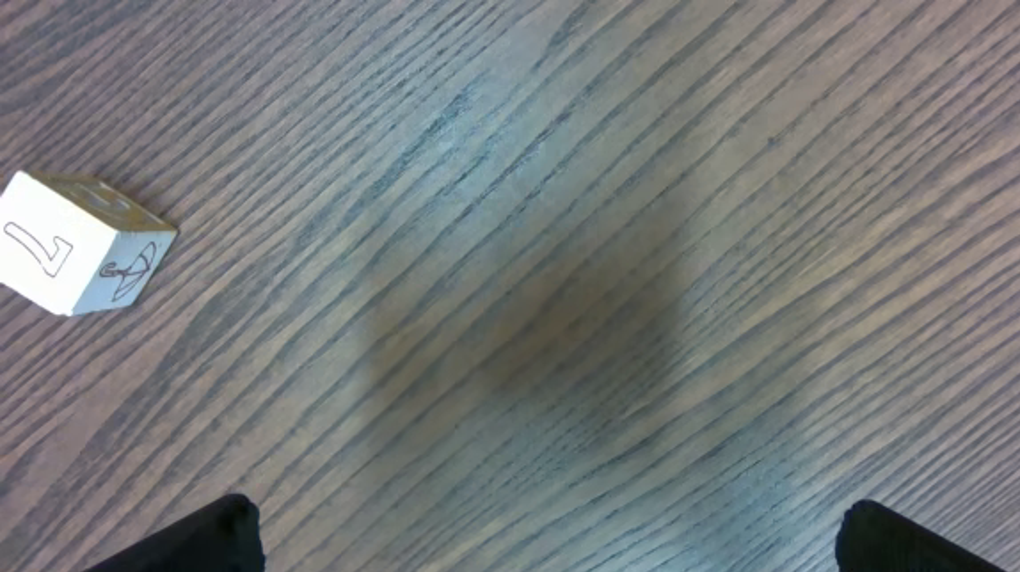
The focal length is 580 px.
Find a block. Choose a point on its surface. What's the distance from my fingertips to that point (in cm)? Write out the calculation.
Where the fingertips would meet: at (562, 529), depth ≈ 9.5 cm
Block: at (84, 242), depth ≈ 16.0 cm
Forward = object depth − fingertip depth = 16.0 − 9.5 = 6.5 cm
Right of the fingertips ≈ -13.4 cm
Down from the fingertips ≈ -5.6 cm
Distance = √(forward² + right² + down²) = √(6.5² + (-13.4)² + (-5.6)²) = 15.9 cm
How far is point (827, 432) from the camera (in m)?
0.211
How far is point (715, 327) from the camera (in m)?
0.203
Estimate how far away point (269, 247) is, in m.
0.191
